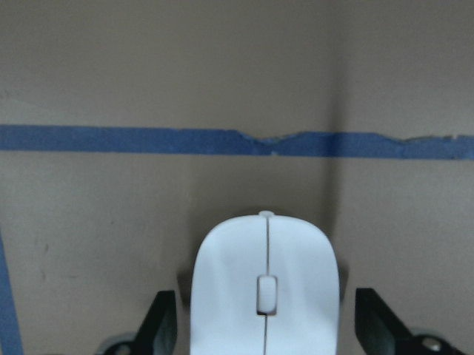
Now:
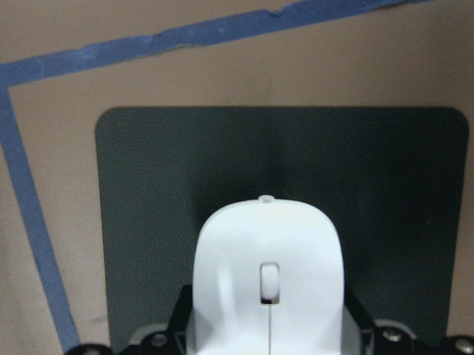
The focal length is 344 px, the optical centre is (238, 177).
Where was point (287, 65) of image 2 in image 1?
out of view
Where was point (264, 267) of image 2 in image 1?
moved
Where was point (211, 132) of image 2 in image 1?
out of view
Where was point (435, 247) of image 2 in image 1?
out of view
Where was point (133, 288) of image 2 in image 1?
out of view
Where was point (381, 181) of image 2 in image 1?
out of view
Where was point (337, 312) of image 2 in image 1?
moved
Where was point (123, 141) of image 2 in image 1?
out of view
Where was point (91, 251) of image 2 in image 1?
out of view
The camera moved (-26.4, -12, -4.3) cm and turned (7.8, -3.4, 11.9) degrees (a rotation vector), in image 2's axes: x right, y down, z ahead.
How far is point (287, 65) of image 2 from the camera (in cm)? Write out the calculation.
In image 1: out of view, so can't triangulate
Estimated depth ~ 14.8 cm
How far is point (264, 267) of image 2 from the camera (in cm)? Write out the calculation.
In image 1: it moved, so can't triangulate
Estimated depth ~ 12.3 cm
